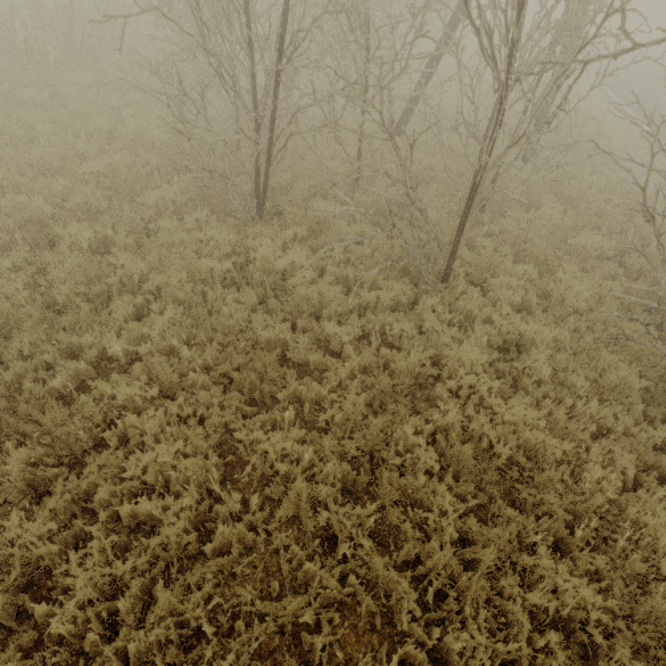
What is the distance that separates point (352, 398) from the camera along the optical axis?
187 inches

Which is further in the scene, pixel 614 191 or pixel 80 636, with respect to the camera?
pixel 614 191

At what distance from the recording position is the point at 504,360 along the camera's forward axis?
240 inches

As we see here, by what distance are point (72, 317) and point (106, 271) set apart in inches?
33.2

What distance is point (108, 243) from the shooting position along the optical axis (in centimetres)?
721

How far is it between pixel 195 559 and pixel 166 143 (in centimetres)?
847

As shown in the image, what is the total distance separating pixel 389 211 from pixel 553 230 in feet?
17.0

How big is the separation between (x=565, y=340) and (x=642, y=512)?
252 cm

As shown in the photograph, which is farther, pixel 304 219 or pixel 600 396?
pixel 304 219

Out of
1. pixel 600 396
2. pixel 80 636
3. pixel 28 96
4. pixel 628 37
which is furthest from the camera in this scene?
pixel 28 96

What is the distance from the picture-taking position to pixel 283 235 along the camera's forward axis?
7288mm

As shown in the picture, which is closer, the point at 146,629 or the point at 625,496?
the point at 146,629

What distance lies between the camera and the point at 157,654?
3.49m

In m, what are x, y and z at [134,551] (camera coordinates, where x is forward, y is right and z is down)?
(4.10, -1.73, 1.91)

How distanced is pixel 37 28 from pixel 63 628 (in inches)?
643

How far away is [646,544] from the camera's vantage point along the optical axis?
4127 millimetres

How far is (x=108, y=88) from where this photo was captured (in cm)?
1180

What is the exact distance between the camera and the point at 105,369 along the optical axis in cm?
559

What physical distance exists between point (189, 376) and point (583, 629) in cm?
466

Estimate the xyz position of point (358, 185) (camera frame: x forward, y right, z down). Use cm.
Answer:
(838, 54, -302)

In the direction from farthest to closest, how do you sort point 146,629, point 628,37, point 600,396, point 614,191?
point 614,191 > point 600,396 > point 146,629 > point 628,37

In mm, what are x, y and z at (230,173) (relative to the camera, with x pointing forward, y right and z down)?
(6351, -1528, -2418)

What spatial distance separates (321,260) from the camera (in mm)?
6859
